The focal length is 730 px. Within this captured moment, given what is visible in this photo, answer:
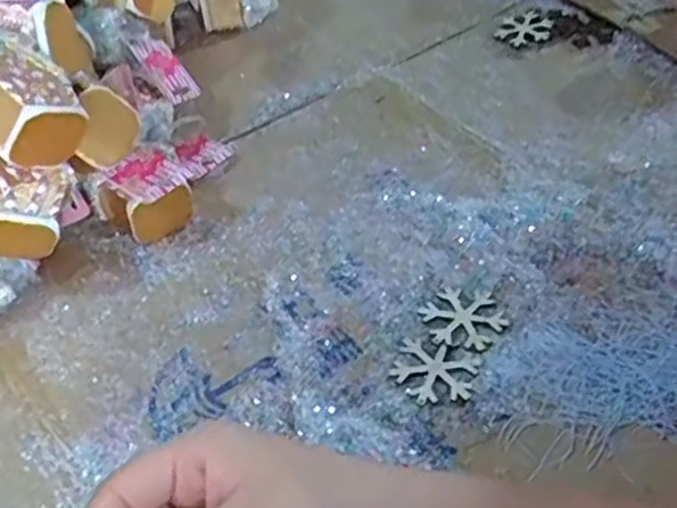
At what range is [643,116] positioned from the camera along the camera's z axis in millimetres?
621

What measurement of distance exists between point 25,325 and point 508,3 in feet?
1.763

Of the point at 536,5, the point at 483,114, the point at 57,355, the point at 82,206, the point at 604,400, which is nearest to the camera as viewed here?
the point at 604,400

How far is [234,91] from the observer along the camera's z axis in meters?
0.678

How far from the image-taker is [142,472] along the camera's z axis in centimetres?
27.7

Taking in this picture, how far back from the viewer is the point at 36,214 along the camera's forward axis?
46.3cm

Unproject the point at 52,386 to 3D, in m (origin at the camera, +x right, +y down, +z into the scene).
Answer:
(-0.183, 0.085, 0.466)

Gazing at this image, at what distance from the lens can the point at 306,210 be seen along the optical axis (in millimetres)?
568

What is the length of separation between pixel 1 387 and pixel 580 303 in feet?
1.261

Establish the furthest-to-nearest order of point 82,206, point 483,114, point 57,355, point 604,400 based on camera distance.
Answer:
point 483,114 > point 82,206 > point 57,355 > point 604,400

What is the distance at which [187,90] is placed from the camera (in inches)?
25.01

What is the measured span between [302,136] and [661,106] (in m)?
0.309

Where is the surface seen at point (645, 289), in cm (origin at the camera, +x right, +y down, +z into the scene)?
(21.1, 2.5, 49.8)

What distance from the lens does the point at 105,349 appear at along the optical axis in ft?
1.593

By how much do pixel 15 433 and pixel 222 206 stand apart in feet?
0.736

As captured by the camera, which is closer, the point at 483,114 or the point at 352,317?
the point at 352,317

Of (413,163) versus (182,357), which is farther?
(413,163)

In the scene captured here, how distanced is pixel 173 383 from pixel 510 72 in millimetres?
414

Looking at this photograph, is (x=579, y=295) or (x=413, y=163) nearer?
(x=579, y=295)

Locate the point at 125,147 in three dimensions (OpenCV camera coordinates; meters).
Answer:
(-0.150, -0.075, 0.511)

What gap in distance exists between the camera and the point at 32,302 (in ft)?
1.690

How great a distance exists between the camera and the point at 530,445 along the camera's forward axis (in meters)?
0.422

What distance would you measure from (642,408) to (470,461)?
4.28 inches
